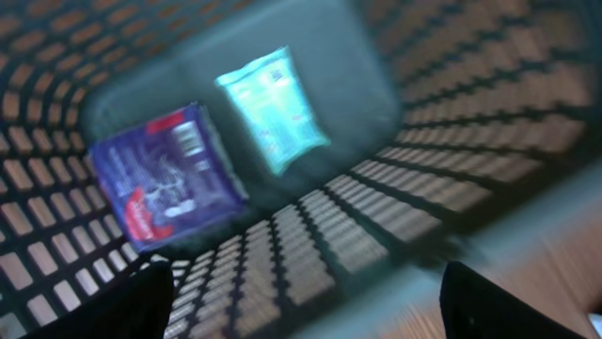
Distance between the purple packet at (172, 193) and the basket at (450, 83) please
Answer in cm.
My estimate is 29.3 cm.
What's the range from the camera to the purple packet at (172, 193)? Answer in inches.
Looks like 12.2 in.
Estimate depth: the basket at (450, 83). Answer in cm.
I'd estimate 28.8 cm.
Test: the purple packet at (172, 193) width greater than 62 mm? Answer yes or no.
Yes
